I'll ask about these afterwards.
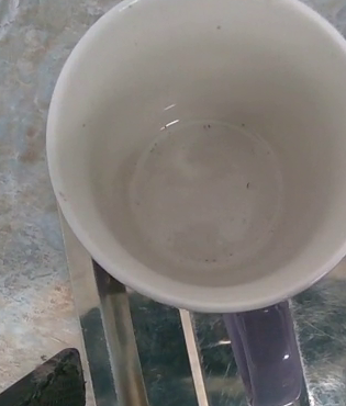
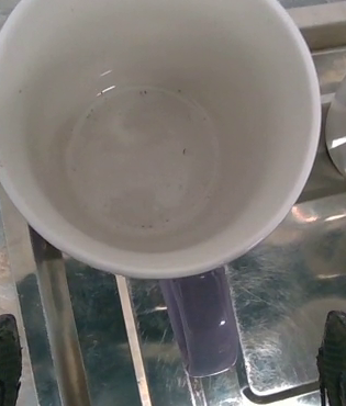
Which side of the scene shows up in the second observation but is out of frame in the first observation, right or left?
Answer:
right
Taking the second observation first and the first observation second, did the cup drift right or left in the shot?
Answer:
right
